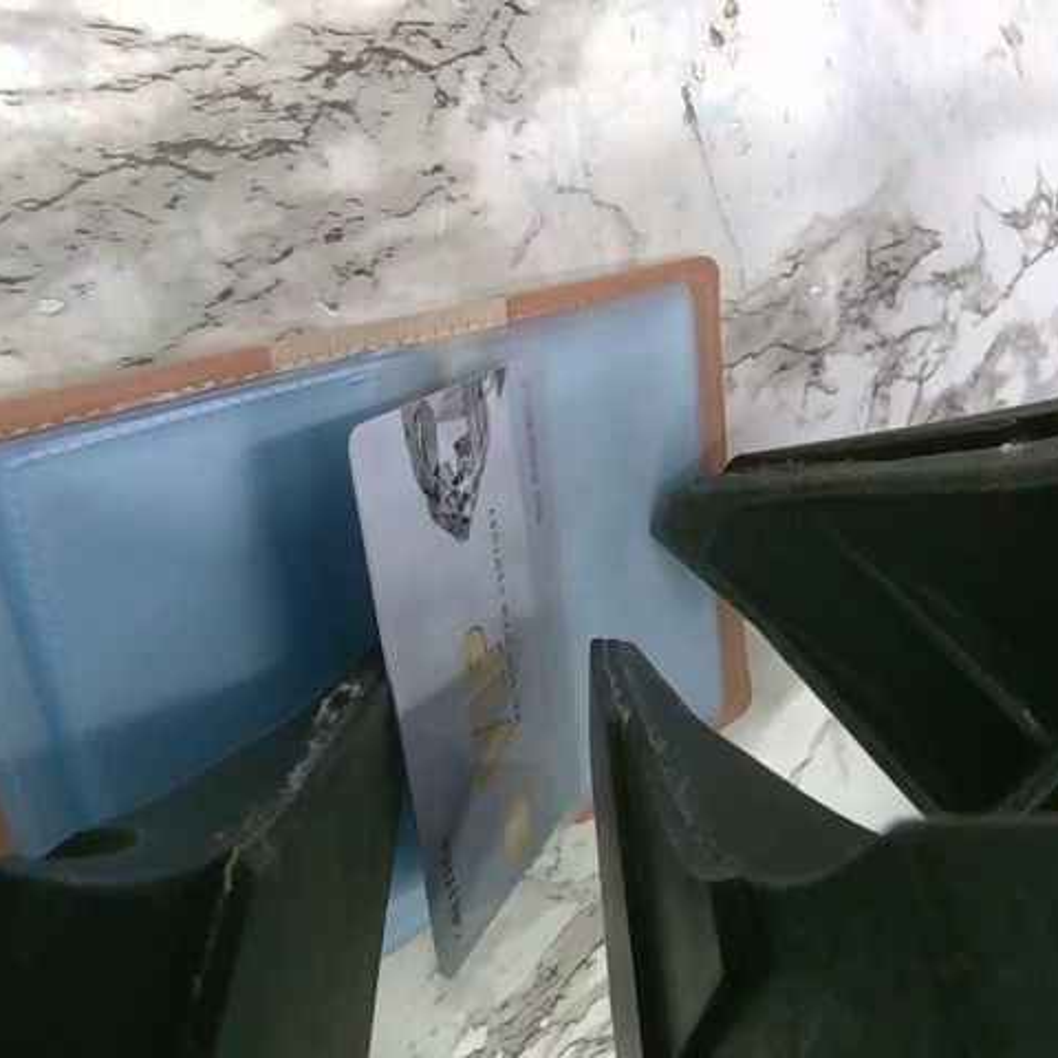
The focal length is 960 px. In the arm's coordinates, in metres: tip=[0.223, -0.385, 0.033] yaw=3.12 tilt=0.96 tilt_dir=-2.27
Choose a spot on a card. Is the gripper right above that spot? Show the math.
Card: at (446, 457)
Going straight down, the gripper lands at: (482, 654)
Error right in the image ~ -0.008 m
Error up in the image ~ 0.032 m
Image right, in the arm's axes = (cos(yaw), sin(yaw)) = (cos(3.12), sin(3.12)) = (-1.000, 0.022)
Image up, in the arm's axes = (-sin(yaw), cos(yaw)) = (-0.022, -1.000)
Move = error right * image right + error up * image up = -0.008 * (-1.000, 0.022) + 0.032 * (-0.022, -1.000) = (0.007, -0.032) m
Goal = tip + move = (0.223, -0.385) + (0.007, -0.032) = (0.230, -0.417) m
Distance to move = sqrt(0.007**2 + (-0.032)**2) = 0.033 m
Lined up (within 0.02 m)? 0.033 >= 0.02, so no
